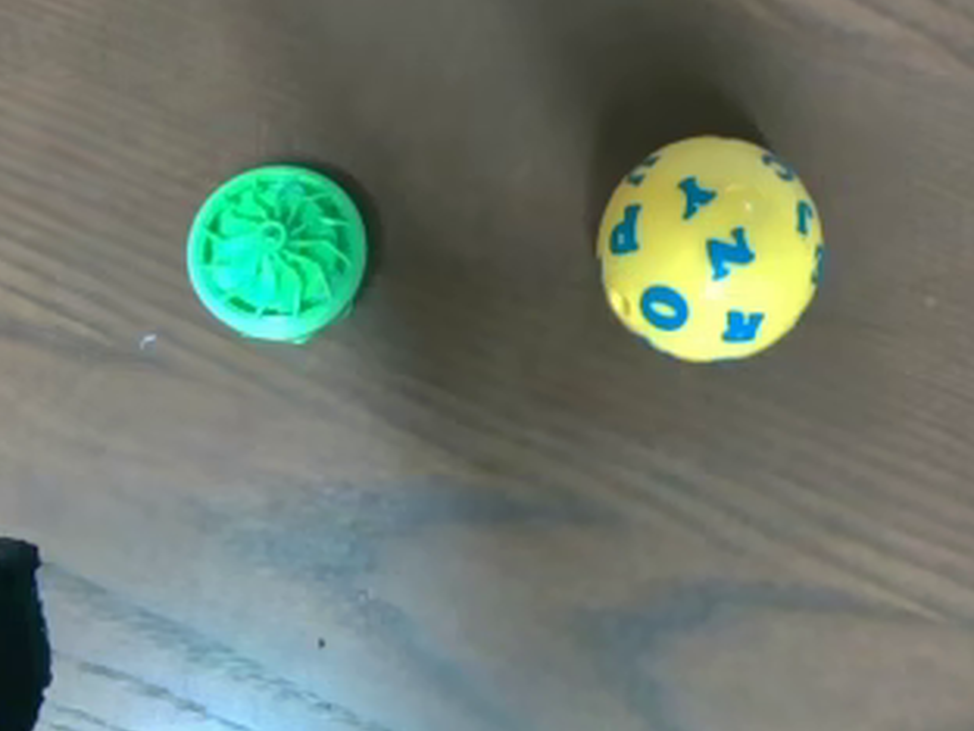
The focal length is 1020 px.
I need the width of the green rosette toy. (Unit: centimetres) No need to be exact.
About 5 centimetres

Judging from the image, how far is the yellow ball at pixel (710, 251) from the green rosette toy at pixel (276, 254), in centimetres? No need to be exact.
About 12 centimetres

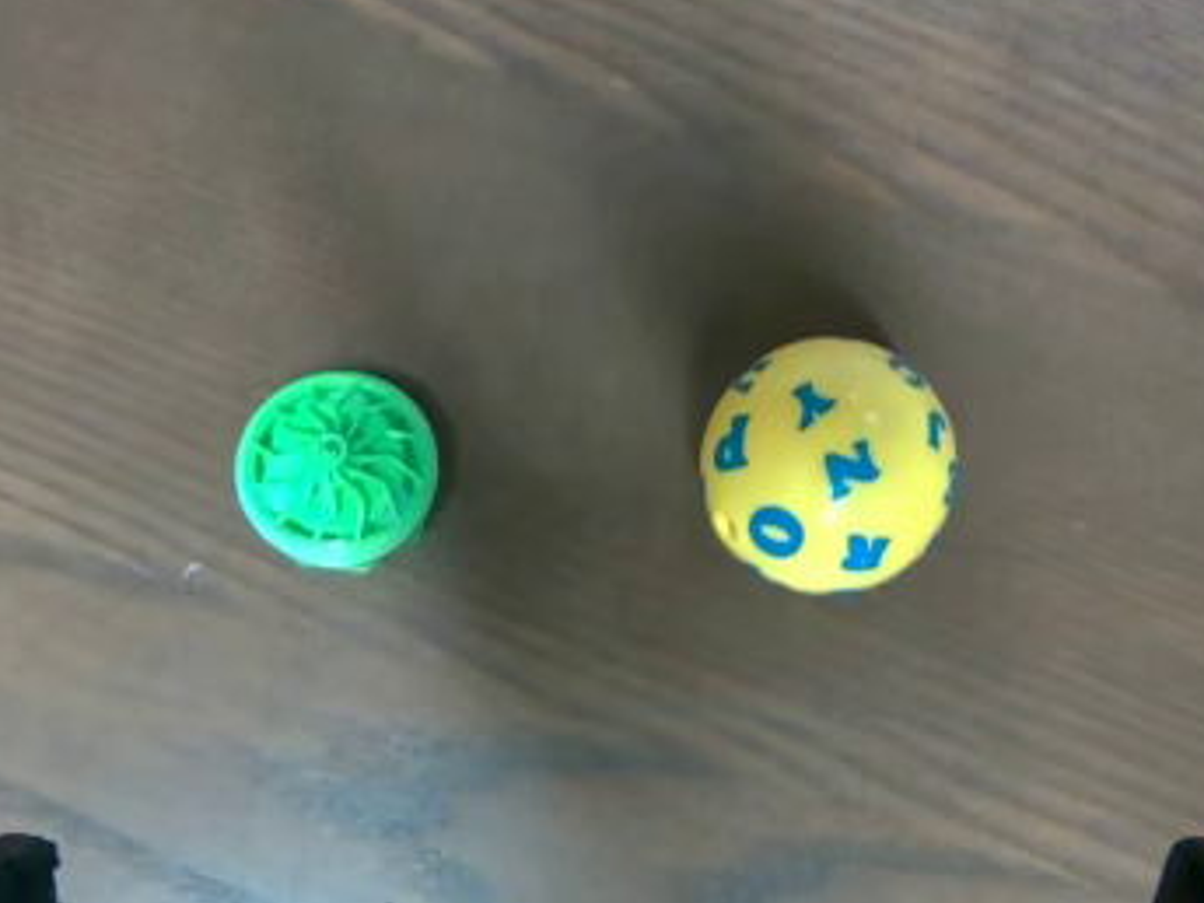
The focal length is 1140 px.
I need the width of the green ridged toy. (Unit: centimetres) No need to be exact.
About 5 centimetres

